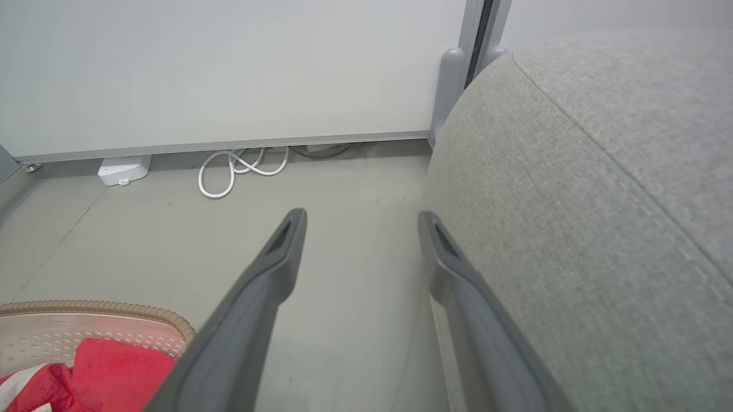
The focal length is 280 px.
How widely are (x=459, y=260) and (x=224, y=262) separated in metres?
0.487

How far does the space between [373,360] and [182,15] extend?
58.1 centimetres

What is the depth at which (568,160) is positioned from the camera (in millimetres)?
132

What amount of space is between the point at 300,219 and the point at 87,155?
2.519 ft

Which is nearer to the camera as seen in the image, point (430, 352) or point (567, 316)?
point (567, 316)

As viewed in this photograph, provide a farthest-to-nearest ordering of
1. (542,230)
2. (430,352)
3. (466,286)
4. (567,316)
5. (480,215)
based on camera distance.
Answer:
(430,352) → (480,215) → (542,230) → (567,316) → (466,286)

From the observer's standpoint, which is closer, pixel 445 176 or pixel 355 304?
pixel 445 176

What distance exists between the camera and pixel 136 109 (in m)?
0.519

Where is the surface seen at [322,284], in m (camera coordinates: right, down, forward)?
(-0.069, 0.128, 0.447)

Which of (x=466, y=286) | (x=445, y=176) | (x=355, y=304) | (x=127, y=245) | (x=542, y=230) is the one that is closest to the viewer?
(x=466, y=286)

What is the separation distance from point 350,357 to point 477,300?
36.0 centimetres

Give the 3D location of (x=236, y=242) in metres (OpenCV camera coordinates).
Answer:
(-0.233, 0.071, 0.504)

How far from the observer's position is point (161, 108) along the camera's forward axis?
0.522 meters

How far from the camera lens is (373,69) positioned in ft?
1.634

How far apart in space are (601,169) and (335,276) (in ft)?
1.287

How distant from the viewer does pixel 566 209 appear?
12.4 centimetres

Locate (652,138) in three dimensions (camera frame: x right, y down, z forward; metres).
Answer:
(0.122, -0.028, 0.113)

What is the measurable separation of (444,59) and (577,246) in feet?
1.533

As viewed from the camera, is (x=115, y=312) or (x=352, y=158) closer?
(x=115, y=312)

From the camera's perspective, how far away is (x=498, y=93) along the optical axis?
0.656 ft

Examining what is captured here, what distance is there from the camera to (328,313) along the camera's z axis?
41.4cm

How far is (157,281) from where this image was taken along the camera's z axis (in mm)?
453

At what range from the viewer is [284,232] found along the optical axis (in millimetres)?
94
